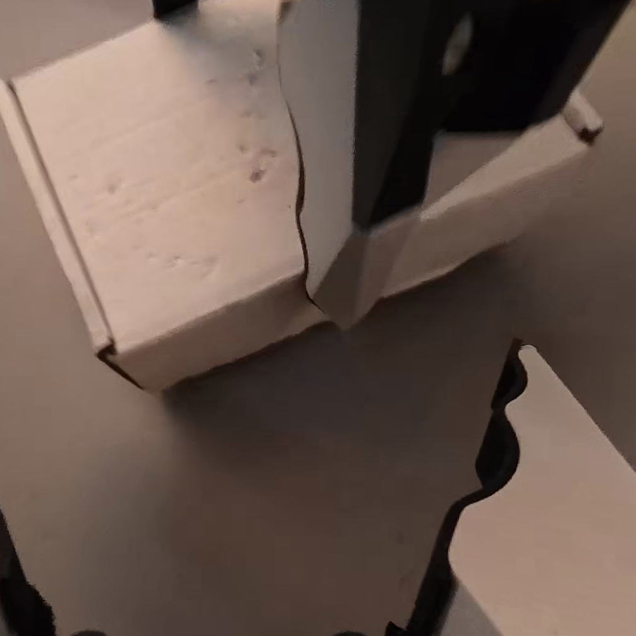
Input: The white mailer box at (164,183) — depth?
Output: Around 15.1 cm.
Input: does the camera sit more than 40 cm from the spot at pixel (528,239)
Output: No
Input: Which one is closer to the lens, the spot at pixel (395,564) or the spot at pixel (343,171), in this image?
Output: I'd say the spot at pixel (343,171).
Input: Measure how far the spot at pixel (98,239) and the spot at pixel (343,171) are from each other.
Output: 8.3 cm or so.
Input: I want to know how far the spot at pixel (25,626) is from the camera.
Output: Estimated at 16.0 cm.
Input: Compare the depth of the spot at pixel (511,266) and the spot at pixel (373,100); which is closer to the camera?
Output: The spot at pixel (373,100) is closer to the camera.
Input: I need the actual distance from the white mailer box at (164,183) to the spot at pixel (528,239), not the on-screen one.
Output: Close to 15.0 cm.
Input: What's the straight distance from the spot at pixel (25,626) over to the spot at pixel (373,100)?
Output: Just about 20.0 cm.
